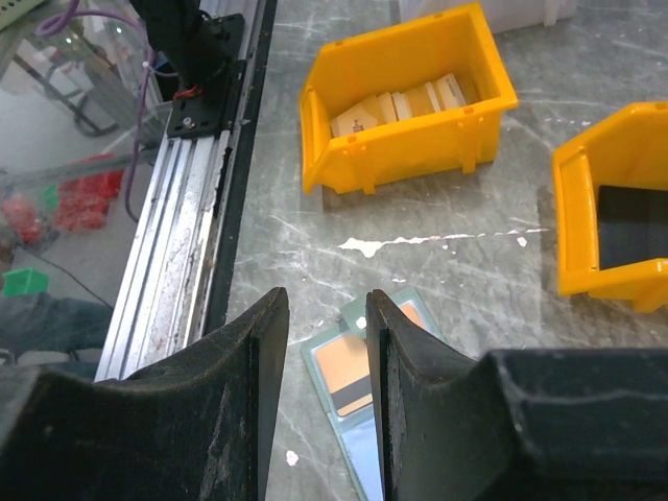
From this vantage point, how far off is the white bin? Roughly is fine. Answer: Close to 41 cm.
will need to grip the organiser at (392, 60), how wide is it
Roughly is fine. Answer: It measures about 13 cm.
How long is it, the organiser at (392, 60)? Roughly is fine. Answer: It's about 18 cm long.
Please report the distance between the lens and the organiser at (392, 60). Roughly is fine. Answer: I'd say 38 cm.
